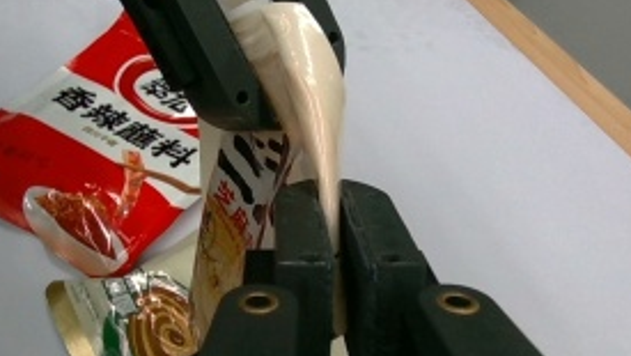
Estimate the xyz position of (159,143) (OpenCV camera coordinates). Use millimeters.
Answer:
(-104, -23, 326)

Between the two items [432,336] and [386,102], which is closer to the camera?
[432,336]

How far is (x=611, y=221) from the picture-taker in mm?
378

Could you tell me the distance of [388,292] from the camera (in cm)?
7.3

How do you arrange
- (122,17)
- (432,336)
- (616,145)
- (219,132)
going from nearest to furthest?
(432,336) < (219,132) < (122,17) < (616,145)

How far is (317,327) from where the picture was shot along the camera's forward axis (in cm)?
7.3

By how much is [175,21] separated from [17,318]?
0.21 metres

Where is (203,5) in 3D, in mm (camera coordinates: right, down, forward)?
(-24, -36, 104)

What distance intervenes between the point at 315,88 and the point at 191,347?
0.18 meters

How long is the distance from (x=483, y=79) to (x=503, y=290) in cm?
21.6

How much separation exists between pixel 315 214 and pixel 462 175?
12.23 inches

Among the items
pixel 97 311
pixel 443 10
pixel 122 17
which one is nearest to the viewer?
pixel 97 311

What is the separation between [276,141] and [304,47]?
0.02m

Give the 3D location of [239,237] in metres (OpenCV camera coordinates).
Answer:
(-0.022, 0.018, 0.145)

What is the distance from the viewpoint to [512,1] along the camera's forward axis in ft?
5.41

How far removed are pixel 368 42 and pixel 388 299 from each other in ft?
1.37

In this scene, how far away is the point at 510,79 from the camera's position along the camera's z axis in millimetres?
470

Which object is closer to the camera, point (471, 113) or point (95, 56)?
point (95, 56)

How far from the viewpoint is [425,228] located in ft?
1.11

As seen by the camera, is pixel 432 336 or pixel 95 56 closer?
pixel 432 336

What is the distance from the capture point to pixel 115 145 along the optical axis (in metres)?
0.31

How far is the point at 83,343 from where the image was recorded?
9.36 inches

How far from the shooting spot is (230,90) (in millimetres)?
109
